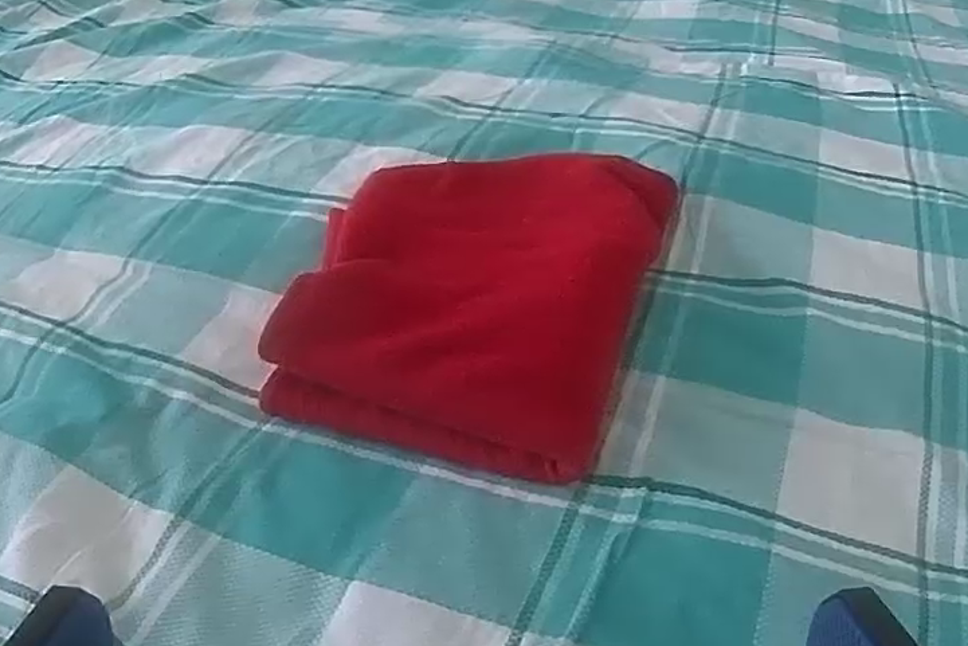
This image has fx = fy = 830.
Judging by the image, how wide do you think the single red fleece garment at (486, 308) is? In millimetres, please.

The true width of the single red fleece garment at (486, 308) is 189 millimetres.

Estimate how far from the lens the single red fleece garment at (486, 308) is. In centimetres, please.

The range from the camera to the single red fleece garment at (486, 308) is 43.3 centimetres.

